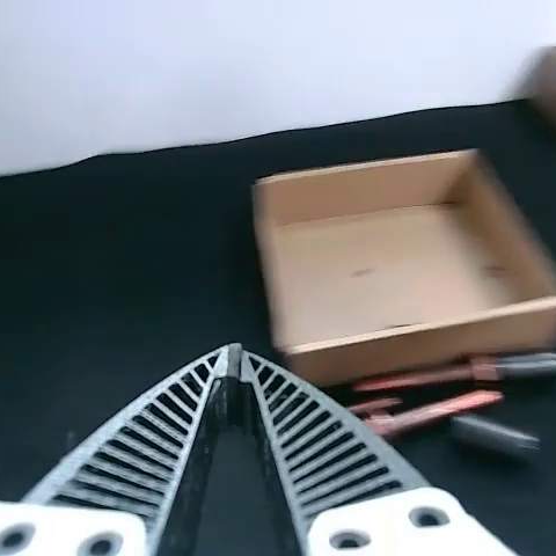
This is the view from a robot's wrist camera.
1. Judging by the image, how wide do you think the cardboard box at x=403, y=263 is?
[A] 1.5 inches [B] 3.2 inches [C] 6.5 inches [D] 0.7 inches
C
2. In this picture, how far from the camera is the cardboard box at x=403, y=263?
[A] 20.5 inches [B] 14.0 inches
B
